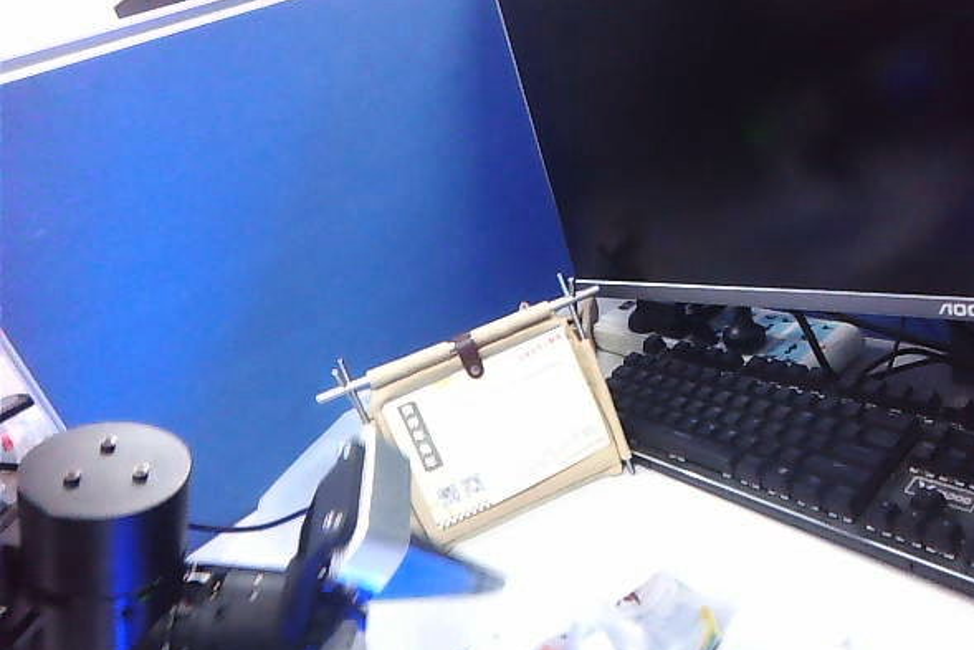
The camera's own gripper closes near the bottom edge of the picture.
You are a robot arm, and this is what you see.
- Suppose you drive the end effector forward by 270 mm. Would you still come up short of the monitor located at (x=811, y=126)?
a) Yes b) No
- a)
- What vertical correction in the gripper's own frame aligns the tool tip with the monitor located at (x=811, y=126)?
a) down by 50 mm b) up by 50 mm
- a)
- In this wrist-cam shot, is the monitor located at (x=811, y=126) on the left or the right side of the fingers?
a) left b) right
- b)
